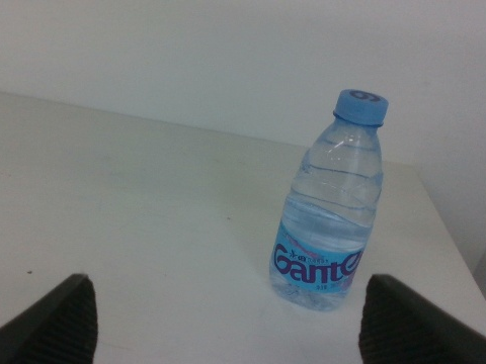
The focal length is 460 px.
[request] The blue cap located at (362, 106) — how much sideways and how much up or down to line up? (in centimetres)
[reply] Approximately 9.0 cm right and 1.5 cm up.
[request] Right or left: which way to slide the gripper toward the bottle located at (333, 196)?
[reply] Hmm, right.
